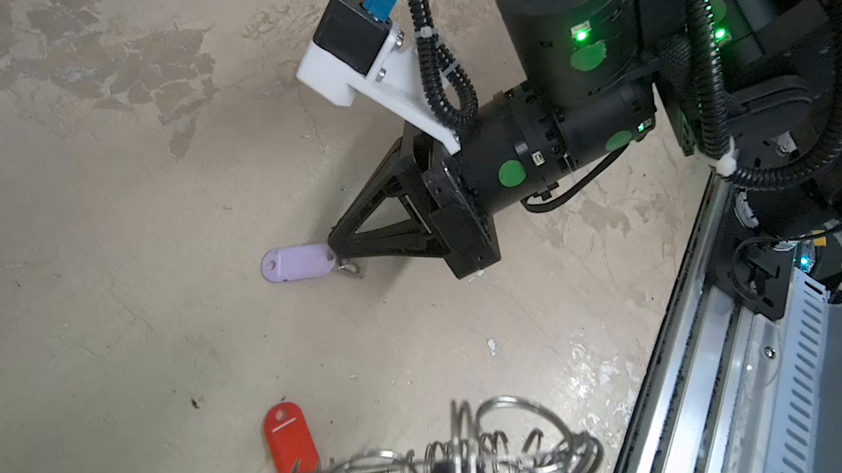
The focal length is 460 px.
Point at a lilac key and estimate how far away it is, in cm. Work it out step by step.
Position in the image: (298, 261)
Opposite edges: (262, 267), (336, 258)
Size in the image = sqrt((336 - 262)^2 + (267 - 258)^2) = 75 px
Physical size: about 4.8 cm
Distance from the camera = focal length * physical size / size in the image = 460 * 4.8 / 75 = 29.4 cm
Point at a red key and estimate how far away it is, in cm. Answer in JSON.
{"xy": [289, 436], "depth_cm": 27.0}
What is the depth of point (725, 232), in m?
0.416
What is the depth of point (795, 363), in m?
0.383
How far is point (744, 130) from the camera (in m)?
0.208
